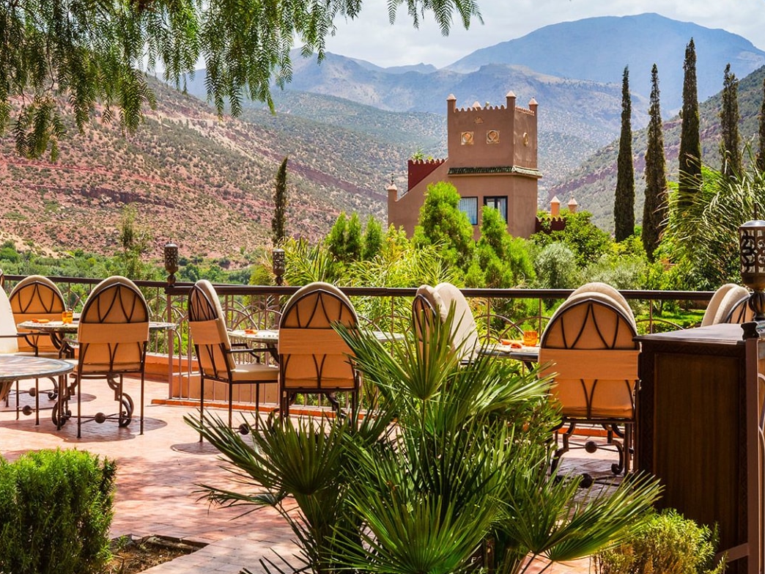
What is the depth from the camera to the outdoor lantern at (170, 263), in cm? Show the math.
Opposite edges: (171, 242), (171, 284)
Actual size parallel to the image plane ≈ 37.1 cm
Size in the image = 284 − 242 = 42 px
Focal length ≈ 1010 px
Distance = focal length × actual size / size in the image = 1010 × 37.1 / 42 = 892.2 cm
